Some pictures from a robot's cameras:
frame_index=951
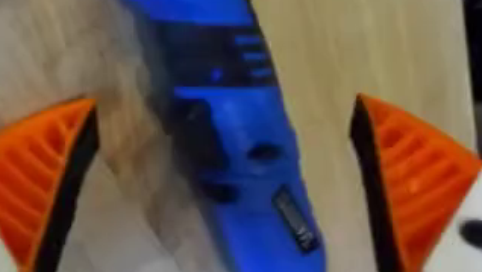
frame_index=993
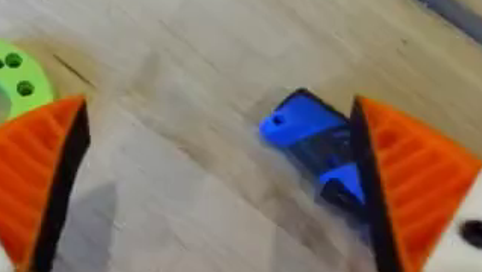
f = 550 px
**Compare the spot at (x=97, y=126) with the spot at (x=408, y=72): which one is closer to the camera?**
the spot at (x=97, y=126)

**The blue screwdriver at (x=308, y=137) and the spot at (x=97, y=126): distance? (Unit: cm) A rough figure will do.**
13 cm

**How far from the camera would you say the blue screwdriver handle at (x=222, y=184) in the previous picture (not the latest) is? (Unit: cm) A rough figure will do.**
23 cm

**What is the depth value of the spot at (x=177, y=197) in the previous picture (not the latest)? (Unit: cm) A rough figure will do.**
25 cm

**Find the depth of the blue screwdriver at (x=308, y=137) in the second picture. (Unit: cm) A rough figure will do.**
35 cm

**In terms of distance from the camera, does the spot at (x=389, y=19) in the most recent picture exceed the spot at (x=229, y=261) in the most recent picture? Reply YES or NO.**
YES

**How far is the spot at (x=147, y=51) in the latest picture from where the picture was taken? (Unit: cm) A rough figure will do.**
37 cm

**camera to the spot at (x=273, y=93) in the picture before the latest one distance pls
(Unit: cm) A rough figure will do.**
22 cm

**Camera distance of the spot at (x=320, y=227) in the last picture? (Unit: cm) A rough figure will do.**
37 cm

